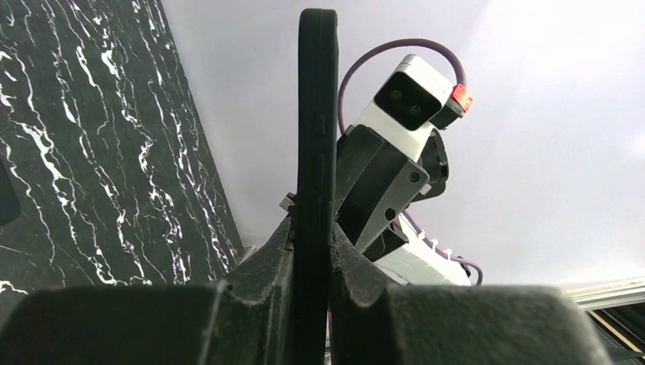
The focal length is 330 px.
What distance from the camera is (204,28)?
716 millimetres

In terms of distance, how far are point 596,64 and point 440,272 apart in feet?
1.82

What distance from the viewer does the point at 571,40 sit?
63.1cm

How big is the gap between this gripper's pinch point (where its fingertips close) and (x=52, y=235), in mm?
318

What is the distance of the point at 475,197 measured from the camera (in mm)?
735

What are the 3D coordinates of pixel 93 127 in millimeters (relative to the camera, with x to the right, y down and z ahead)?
(-283, -74, 412)

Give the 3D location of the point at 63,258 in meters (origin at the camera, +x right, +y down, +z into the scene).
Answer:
(-0.259, 0.074, 0.332)

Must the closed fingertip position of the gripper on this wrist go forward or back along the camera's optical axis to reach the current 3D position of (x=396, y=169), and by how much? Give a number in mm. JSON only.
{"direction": "forward", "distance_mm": 90}

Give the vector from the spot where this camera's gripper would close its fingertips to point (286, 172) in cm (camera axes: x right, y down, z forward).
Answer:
(-6.9, -5.0, 62.8)

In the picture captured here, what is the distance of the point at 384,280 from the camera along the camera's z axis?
80mm

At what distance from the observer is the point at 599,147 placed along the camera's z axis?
0.68 m

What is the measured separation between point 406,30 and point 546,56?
280 millimetres

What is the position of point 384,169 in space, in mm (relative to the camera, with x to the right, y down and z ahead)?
(50, -12, 242)

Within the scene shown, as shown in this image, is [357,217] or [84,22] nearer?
[357,217]

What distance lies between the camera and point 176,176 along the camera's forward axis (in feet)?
1.88

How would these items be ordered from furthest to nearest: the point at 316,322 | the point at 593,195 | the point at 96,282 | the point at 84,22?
the point at 593,195
the point at 84,22
the point at 96,282
the point at 316,322

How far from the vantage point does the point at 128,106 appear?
48.9 centimetres

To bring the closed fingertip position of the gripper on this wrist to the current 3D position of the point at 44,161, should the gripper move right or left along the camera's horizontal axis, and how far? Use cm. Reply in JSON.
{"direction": "left", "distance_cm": 28.0}

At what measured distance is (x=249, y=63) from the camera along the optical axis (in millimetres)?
726

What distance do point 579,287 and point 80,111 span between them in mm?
1045

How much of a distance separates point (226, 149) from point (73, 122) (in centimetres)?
39.2

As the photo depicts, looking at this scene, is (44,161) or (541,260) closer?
(44,161)

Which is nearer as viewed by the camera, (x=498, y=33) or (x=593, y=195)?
(x=498, y=33)

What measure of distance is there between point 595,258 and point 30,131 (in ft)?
3.43

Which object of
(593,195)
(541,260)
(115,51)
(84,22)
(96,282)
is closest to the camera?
(96,282)

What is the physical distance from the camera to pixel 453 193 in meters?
0.73

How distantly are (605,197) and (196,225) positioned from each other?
854mm
